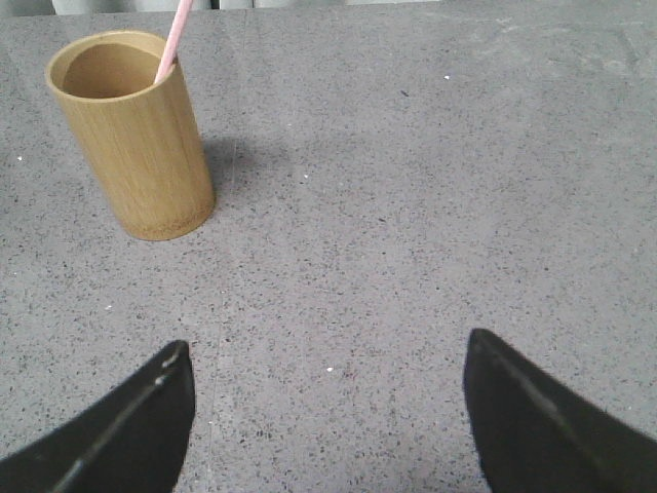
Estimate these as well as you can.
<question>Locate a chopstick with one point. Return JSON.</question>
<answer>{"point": [172, 39]}</answer>
